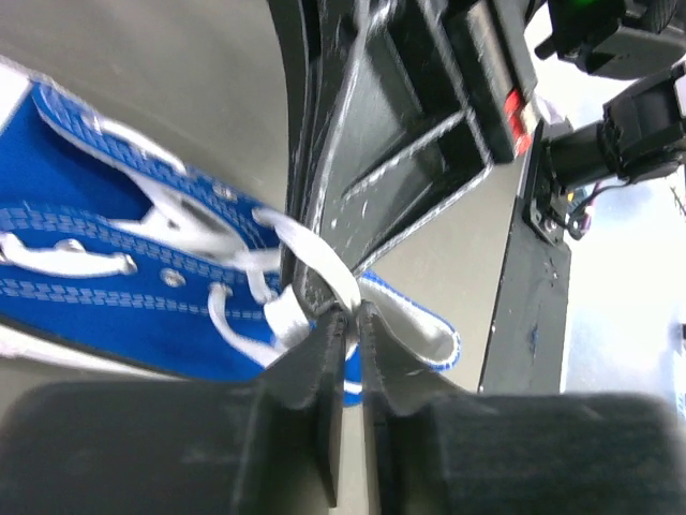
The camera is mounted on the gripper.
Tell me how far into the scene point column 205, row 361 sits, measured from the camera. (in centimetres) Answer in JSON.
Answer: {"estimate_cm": 17.1}
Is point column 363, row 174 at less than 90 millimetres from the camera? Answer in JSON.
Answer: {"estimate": false}
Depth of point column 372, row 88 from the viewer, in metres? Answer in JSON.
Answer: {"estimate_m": 0.129}
